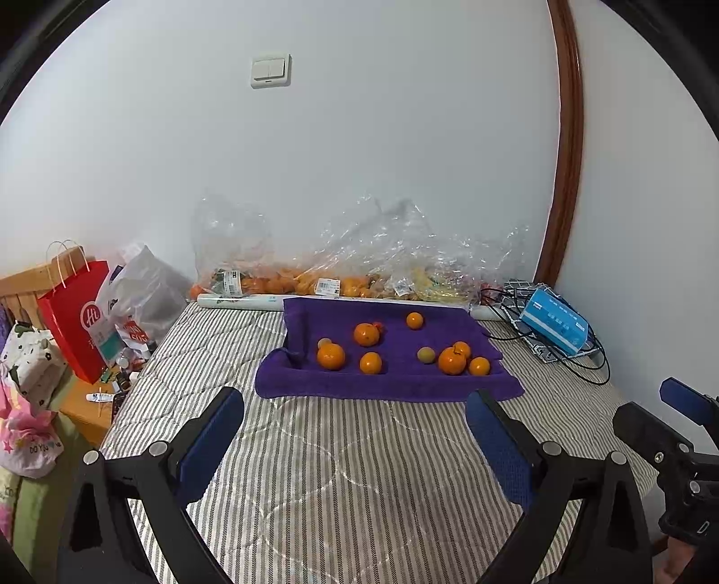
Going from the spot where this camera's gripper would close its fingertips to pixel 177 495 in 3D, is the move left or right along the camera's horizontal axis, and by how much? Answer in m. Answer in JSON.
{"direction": "left", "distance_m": 0.048}

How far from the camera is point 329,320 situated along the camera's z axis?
1.677ft

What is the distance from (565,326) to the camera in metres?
0.44

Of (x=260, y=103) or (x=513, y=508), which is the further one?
(x=260, y=103)

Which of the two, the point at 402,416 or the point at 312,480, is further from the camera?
the point at 402,416

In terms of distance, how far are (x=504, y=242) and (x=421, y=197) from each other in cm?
23.5

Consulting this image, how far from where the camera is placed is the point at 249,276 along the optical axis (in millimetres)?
574

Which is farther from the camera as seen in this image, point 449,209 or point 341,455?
point 449,209

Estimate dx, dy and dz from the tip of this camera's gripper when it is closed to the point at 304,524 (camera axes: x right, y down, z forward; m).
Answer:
(-0.049, 0.172, 0.077)

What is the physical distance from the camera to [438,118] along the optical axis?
1.654 feet

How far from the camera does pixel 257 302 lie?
1.750 ft

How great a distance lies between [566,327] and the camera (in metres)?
0.44

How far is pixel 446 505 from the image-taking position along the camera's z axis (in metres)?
0.23

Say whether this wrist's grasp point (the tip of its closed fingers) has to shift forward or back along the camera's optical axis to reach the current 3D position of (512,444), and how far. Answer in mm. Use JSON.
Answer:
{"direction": "back", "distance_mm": 61}

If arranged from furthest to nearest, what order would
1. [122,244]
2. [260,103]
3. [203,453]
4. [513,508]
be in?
[122,244]
[260,103]
[513,508]
[203,453]

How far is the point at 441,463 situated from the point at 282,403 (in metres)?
0.22

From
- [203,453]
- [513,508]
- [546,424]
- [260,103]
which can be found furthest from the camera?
[260,103]

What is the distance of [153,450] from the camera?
60mm

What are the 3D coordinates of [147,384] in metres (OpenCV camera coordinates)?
(-0.326, 0.114, 0.333)

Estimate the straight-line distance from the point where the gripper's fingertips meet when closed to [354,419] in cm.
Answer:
22.7

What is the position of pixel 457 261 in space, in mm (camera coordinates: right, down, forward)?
(230, -113, 588)

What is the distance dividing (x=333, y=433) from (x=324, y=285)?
35.2 cm

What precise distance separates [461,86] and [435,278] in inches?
19.18

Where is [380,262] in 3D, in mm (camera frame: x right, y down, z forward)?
(58, -112, 615)

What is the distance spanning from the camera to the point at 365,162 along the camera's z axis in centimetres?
55.3

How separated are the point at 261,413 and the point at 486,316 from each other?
488 millimetres

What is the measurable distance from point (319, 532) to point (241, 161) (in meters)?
0.67
